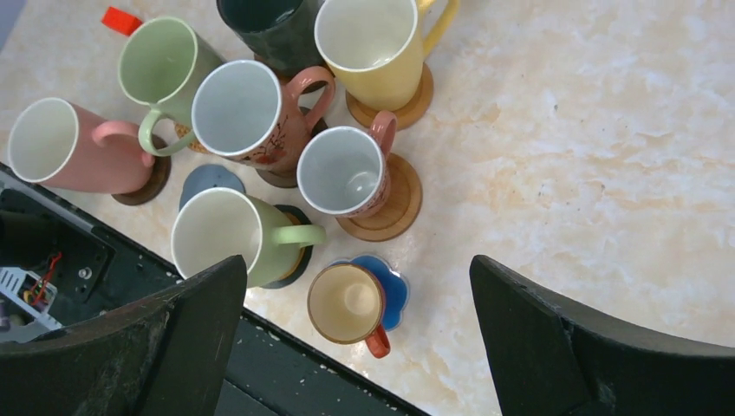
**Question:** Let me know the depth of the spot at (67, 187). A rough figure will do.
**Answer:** about 360 millimeters

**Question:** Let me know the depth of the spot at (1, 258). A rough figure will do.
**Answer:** about 398 millimeters

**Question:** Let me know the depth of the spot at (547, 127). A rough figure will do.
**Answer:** about 345 millimeters

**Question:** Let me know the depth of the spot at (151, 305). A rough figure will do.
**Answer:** about 92 millimeters

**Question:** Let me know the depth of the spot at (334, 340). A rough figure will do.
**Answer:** about 301 millimeters

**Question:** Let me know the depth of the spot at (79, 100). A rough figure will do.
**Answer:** about 488 millimeters

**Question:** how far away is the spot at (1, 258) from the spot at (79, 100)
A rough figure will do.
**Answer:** about 217 millimeters

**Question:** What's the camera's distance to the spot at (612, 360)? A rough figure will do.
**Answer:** about 65 millimeters

